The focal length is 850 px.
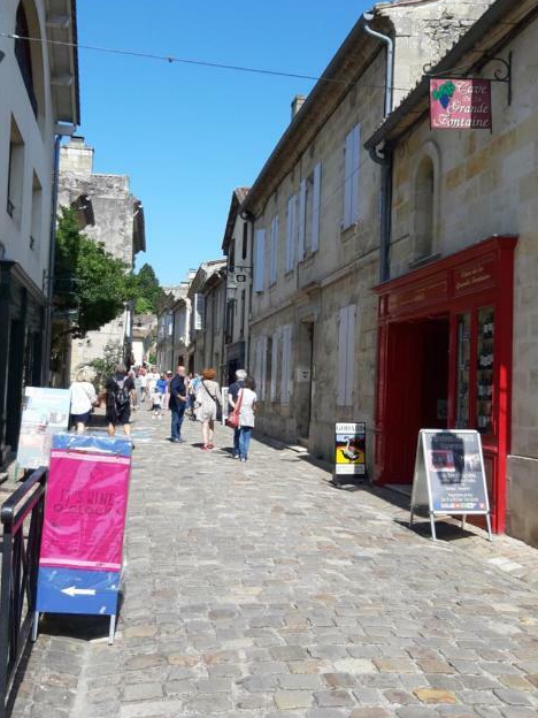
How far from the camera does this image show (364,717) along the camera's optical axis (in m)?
3.90

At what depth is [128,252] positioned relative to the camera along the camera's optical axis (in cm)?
3819

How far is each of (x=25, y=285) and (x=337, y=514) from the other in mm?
7329

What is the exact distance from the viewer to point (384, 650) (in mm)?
4860

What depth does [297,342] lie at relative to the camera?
19.1 m

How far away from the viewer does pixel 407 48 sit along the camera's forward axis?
13180 millimetres

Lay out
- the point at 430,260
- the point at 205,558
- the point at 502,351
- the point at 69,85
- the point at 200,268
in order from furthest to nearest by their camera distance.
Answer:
the point at 200,268
the point at 69,85
the point at 430,260
the point at 502,351
the point at 205,558

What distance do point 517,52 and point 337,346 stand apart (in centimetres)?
767

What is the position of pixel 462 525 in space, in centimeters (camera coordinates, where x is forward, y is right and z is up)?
(889, 200, -172)

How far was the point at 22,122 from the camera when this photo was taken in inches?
527

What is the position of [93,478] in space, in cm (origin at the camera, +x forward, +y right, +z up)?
(488, -101, -68)

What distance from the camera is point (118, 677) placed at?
4.41m

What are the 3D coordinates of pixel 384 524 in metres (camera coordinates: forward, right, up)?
(9.33, 1.25, -1.80)

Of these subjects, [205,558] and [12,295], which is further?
[12,295]

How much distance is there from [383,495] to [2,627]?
28.4 feet

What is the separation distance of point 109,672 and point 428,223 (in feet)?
28.6

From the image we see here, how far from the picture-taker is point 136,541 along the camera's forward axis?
7720 mm

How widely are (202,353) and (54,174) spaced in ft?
81.6

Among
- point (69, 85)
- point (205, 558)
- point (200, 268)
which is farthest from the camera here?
point (200, 268)

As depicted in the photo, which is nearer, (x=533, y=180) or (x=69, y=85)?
(x=533, y=180)

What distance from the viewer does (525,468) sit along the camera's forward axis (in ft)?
26.6

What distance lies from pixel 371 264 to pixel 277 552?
7115mm
